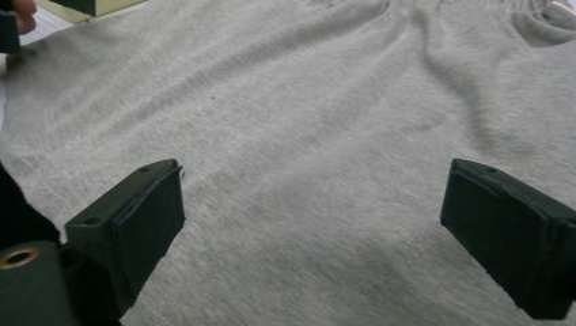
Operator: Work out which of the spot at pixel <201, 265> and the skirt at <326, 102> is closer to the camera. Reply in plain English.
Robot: The spot at pixel <201, 265> is closer to the camera.
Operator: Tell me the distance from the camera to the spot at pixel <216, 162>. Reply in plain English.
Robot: Around 16.3 centimetres.
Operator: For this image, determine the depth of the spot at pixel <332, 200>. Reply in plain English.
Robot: Roughly 14.1 centimetres from the viewpoint.
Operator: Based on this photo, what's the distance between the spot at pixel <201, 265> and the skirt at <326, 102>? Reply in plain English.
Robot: Roughly 12.8 centimetres in a straight line.
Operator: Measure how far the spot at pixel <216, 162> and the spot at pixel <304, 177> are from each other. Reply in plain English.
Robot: It comes to 5.0 centimetres.
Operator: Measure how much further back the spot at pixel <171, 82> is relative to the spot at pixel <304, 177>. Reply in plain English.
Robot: About 7.6 centimetres.
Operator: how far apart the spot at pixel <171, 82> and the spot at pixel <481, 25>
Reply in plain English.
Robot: I'd say 27.7 centimetres.
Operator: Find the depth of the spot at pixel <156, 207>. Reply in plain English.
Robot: Roughly 7.8 centimetres from the viewpoint.
